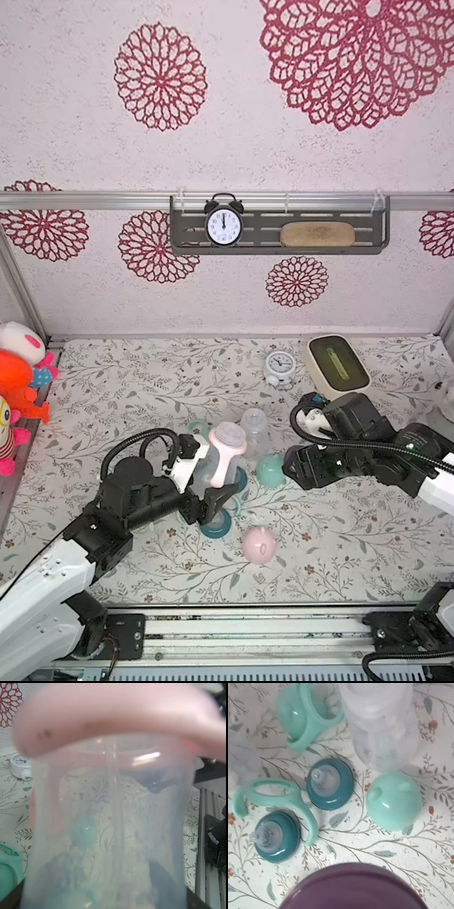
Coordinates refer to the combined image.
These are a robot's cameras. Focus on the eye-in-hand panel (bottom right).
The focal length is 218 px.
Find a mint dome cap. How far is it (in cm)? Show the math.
Location: (394, 801)
Endpoints: (379, 826), (409, 776)
Apparent span = √((409 - 379)² + (826 - 776)²) = 58 px
Real span ≈ 6.2 cm
Distance = focal length × real span / apparent span = 218 × 6.2 / 58 = 23.3 cm
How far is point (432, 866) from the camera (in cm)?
26.6
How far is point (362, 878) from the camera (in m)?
0.081
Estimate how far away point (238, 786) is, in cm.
33.3
